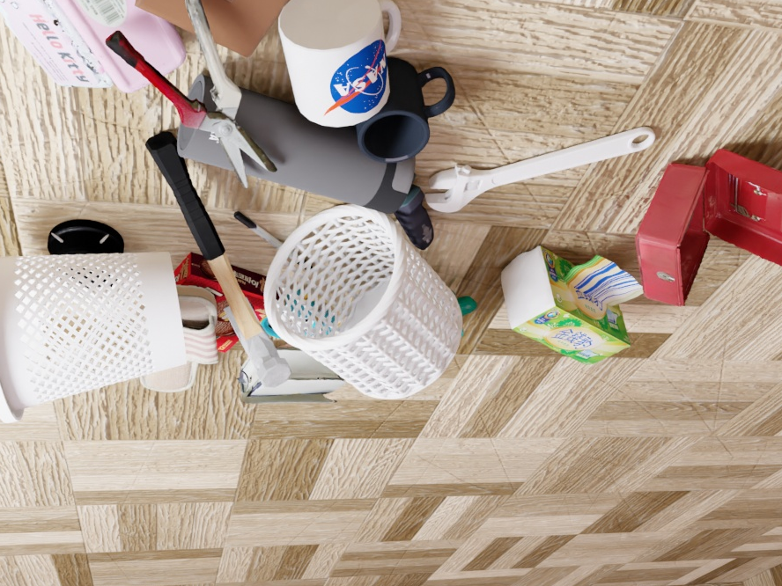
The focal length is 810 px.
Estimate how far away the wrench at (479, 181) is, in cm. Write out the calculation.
Edges: (425, 200), (649, 126)
True size across the line of sight ≈ 27.8 cm
Size in the image = √((649 − 425)² + (200 − 126)²) = 236 px
Depth = focal length × true size ÷ size in the image = 810 × 27.8 ÷ 236 = 95.4 cm
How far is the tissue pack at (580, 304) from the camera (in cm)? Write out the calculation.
Edges: (503, 293), (642, 293)
True size across the line of sight ≈ 19.4 cm
Size in the image = 642 − 503 = 139 px
Depth = focal length × true size ÷ size in the image = 810 × 19.4 ÷ 139 = 113.1 cm
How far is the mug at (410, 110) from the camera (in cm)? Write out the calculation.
Edges: (434, 66), (387, 162)
True size across the line of sight ≈ 10.7 cm
Size in the image = √((434 − 387)² + (162 − 66)²) = 107 px
Depth = focal length × true size ÷ size in the image = 810 × 10.7 ÷ 107 = 81.0 cm
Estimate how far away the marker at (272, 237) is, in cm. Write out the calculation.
Edges: (234, 219), (303, 219)
True size across the line of sight ≈ 8.8 cm
Size in the image = 303 − 234 = 69 px
Depth = focal length × true size ÷ size in the image = 810 × 8.8 ÷ 69 = 103.3 cm
